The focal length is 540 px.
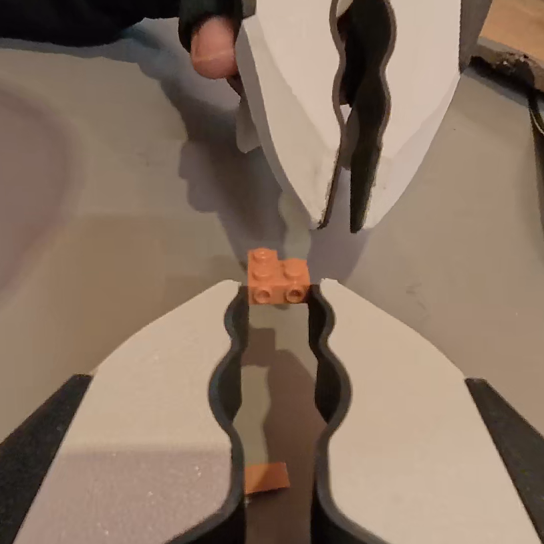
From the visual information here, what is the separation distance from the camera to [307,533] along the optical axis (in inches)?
6.07

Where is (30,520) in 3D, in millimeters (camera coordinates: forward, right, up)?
(67, -31, -32)

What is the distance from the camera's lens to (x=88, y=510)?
6.8 cm

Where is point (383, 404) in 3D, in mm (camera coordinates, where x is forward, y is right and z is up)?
(87, 19, -23)

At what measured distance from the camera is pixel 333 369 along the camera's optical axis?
0.10 m

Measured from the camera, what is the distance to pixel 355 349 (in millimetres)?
101

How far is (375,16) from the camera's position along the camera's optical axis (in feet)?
0.54

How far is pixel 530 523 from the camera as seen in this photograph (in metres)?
0.07

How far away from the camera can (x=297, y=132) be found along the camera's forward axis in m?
0.15

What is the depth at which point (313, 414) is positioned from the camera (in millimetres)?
179

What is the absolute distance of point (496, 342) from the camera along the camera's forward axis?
0.658 feet
